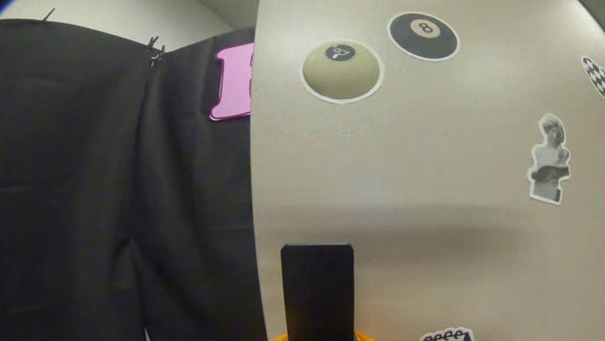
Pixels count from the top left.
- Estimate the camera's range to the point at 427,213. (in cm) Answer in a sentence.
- From the viewpoint of this photo, the point at 427,213 is 15.0cm away.
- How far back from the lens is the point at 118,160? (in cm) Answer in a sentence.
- In this image, the depth of the point at 118,160 is roughly 34.3cm.
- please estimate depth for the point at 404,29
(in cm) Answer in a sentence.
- Seen from the camera, the point at 404,29 lies at a depth of 17.5cm.
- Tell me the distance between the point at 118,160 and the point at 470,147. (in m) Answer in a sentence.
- The real-world distance between the point at 118,160 and the point at 470,147 is approximately 0.416m.
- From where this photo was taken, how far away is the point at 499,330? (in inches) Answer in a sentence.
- The point at 499,330 lies at roughly 4.8in from the camera.
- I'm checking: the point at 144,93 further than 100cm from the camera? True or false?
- false
